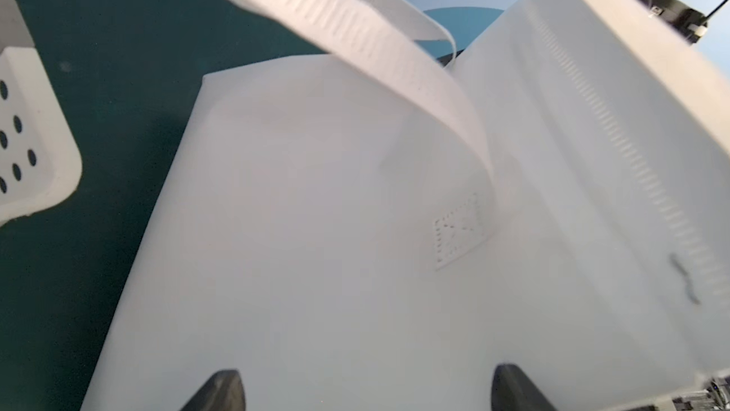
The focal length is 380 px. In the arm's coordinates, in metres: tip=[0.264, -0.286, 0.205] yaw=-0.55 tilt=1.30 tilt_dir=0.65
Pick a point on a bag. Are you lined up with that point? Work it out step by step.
Bag: at (556, 207)
Spot straight below the gripper: (91, 408)
Offset right in the picture ≈ 0.036 m
Offset up in the picture ≈ 0.042 m
Picture right, in the arm's axes = (cos(yaw), sin(yaw)) = (cos(-0.55), sin(-0.55)) = (0.853, -0.523)
Picture up, in the arm's axes = (-sin(yaw), cos(yaw)) = (0.523, 0.853)
Move = offset right × picture right + offset up × picture up = 0.036 × (0.853, -0.523) + 0.042 × (0.523, 0.853) = (0.053, 0.017) m
Goal = tip + move = (0.264, -0.286) + (0.053, 0.017) = (0.317, -0.269) m
Length of the move = √(0.053² + 0.017²) = 0.056 m
Lined up (within 0.02 m)? 0.056 ≥ 0.02, so no
